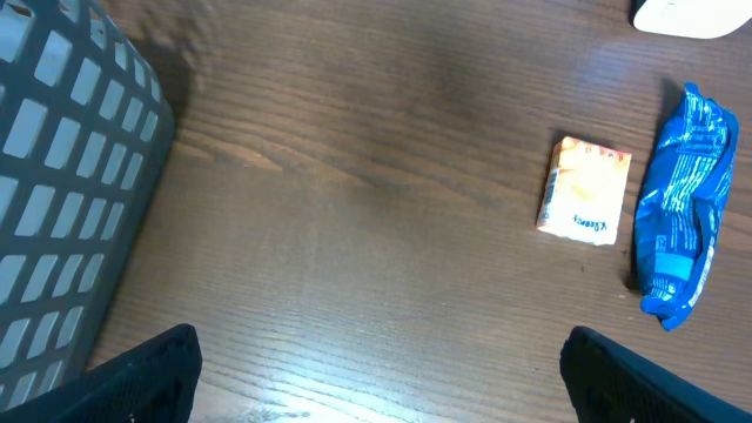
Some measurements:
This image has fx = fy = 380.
Q: How long does the blue packet seen at <687, 180> measure from end to end, in cm? Roughly is fine.
A: 17
